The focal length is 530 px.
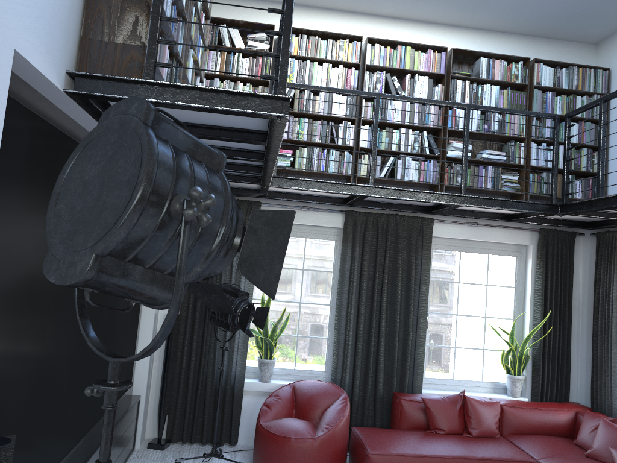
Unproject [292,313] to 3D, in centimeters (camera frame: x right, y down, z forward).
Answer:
(-17, 107, 554)

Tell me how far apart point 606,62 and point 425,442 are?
4.42 metres

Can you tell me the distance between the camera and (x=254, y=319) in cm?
467

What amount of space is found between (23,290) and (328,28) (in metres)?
4.34

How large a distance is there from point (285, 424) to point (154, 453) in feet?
4.17

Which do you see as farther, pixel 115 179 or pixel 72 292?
pixel 72 292

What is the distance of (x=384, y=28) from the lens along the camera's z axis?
18.9 ft

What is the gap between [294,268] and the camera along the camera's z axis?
18.3ft

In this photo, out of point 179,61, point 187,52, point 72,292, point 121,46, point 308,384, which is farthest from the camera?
point 308,384

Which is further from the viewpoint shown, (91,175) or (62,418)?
(62,418)

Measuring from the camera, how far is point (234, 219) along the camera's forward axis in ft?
3.70

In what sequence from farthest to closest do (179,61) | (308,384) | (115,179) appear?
(308,384)
(179,61)
(115,179)

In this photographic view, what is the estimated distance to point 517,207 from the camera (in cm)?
478

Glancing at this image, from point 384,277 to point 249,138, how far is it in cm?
289

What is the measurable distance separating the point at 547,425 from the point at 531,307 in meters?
1.17

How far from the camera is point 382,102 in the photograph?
17.8ft

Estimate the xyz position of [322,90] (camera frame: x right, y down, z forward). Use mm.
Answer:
(124, -1049, 4671)

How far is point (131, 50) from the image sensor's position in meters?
2.36

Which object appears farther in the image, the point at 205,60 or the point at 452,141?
the point at 452,141

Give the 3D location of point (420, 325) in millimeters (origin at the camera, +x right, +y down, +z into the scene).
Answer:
(1136, 1169, 5396)

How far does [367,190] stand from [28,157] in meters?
2.95

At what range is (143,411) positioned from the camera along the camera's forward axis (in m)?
4.91

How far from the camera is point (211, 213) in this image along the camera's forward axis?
104cm
